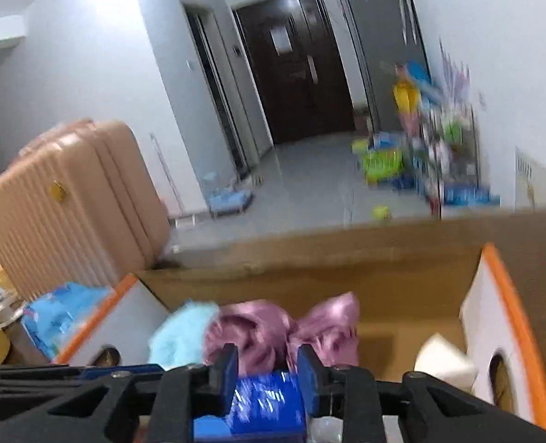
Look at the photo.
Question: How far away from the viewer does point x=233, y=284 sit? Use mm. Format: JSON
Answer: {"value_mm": 289}

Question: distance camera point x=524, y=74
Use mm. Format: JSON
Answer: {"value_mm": 837}

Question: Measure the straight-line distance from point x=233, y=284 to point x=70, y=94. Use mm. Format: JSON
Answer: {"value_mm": 3084}

